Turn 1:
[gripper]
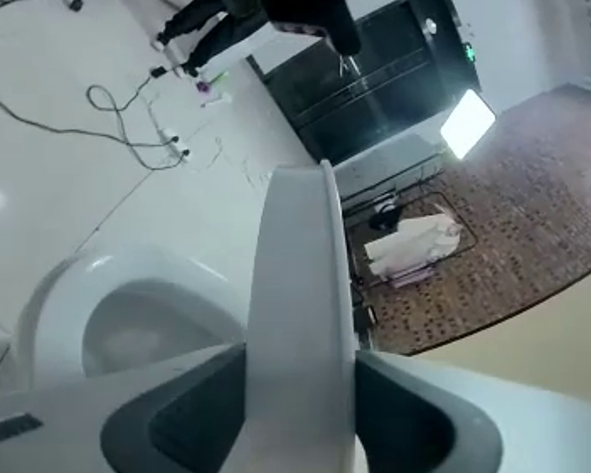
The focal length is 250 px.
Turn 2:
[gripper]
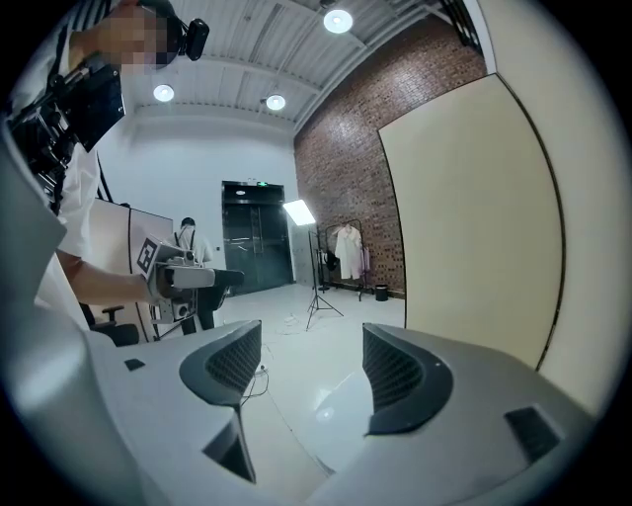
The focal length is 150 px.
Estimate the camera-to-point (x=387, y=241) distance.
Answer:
About 2.45 m.
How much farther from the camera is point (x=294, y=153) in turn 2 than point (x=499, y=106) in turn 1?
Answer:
1.37 m.
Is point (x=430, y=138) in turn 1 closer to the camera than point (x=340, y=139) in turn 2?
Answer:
No.
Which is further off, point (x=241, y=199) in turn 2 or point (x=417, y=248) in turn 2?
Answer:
Point (x=241, y=199) in turn 2.
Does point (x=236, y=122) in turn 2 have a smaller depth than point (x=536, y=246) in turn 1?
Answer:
No.
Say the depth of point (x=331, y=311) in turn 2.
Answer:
About 2.28 m.
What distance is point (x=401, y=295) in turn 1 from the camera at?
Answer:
About 2.58 m.
